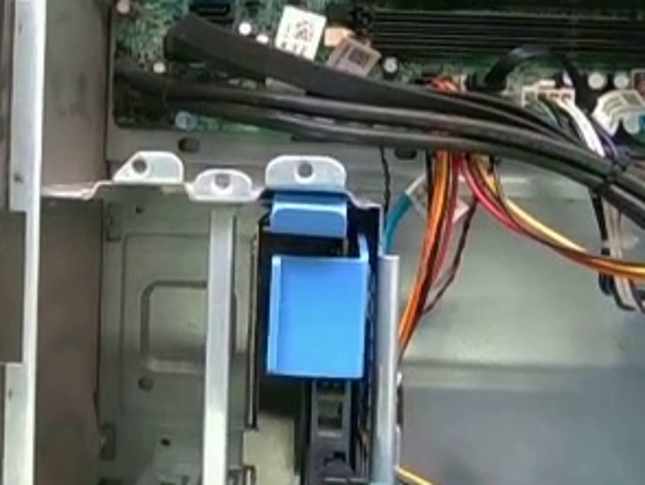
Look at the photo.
Checking: how far is the disk at (317, 312) from my camera right now? No need to be exact. Tell me briefly. 191 millimeters or so.
Let me know the depth of the surface at (231, 211). No need to be exact. Tell me briefly. Looks like 192 millimeters.
Given 400 millimeters, is the surface at (635, 55) nearer the camera than that? Return a boolean. True
How much distance separates the camera from the surface at (549, 455)? No need to be exact. Tell me briefly. 353 millimeters.
Say how far the surface at (635, 461) is from the disk at (317, 312). No need to be exact. Tell me briefly. About 219 millimeters apart.
